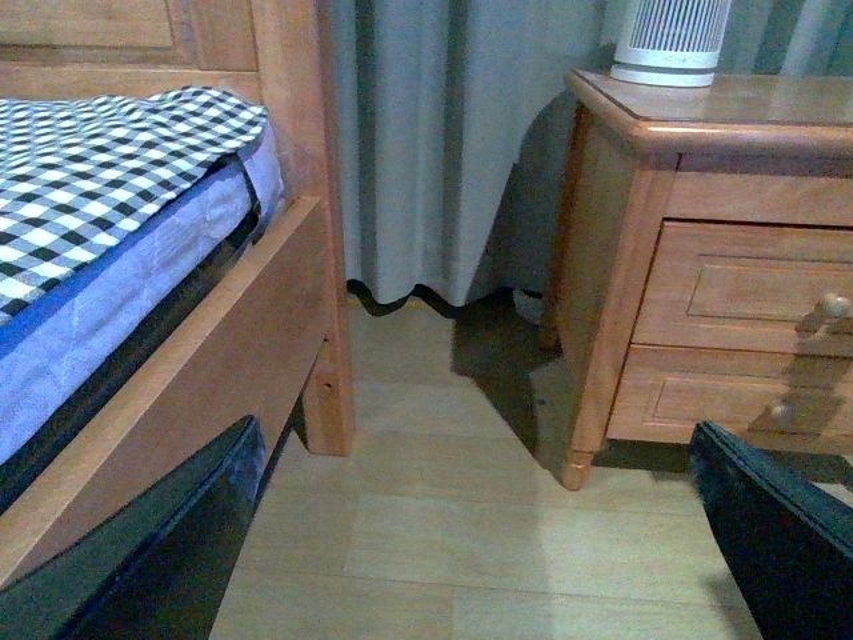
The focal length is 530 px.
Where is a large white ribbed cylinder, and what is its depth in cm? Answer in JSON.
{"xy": [675, 40], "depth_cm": 62.0}
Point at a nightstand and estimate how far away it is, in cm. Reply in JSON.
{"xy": [628, 227], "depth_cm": 49.9}
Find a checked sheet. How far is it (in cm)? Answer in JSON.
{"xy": [105, 175], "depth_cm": 31.2}
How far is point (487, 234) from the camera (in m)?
1.01
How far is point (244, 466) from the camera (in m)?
0.09
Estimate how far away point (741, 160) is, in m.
0.46
